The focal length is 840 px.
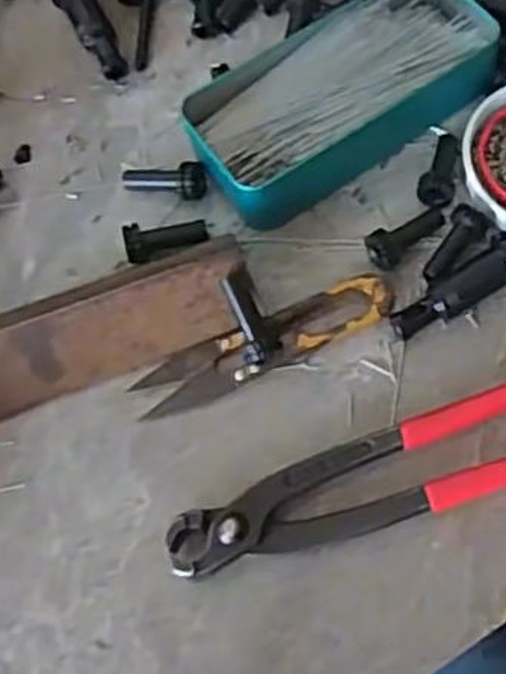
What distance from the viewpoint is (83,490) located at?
369mm

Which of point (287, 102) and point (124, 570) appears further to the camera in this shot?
point (287, 102)

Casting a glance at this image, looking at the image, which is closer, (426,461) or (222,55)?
(426,461)

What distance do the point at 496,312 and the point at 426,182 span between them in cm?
6.9

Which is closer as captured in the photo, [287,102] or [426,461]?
[426,461]

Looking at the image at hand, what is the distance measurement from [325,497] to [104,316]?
0.397 feet

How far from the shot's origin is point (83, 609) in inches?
13.71

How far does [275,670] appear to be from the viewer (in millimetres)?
325

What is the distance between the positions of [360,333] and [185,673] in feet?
0.498

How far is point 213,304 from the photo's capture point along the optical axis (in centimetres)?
37.7

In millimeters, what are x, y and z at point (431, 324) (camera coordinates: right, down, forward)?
(79, -6, 365)

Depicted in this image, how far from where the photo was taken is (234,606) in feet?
1.102

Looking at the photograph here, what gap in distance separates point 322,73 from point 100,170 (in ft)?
0.400

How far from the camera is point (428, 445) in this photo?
34.4cm

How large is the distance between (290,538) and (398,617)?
0.051 meters

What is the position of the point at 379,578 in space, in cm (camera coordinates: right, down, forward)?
(5.1, 9.4, 33.1)

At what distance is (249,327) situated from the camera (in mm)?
365

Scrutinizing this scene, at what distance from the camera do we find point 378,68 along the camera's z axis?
0.398 meters

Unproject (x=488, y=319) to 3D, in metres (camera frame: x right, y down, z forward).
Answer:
(0.106, -0.008, 0.365)

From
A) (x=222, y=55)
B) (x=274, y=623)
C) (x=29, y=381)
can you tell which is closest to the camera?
(x=274, y=623)

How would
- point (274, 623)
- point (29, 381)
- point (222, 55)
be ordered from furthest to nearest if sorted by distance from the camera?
1. point (222, 55)
2. point (29, 381)
3. point (274, 623)

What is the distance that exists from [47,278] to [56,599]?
0.143 m

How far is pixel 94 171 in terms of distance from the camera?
436 millimetres
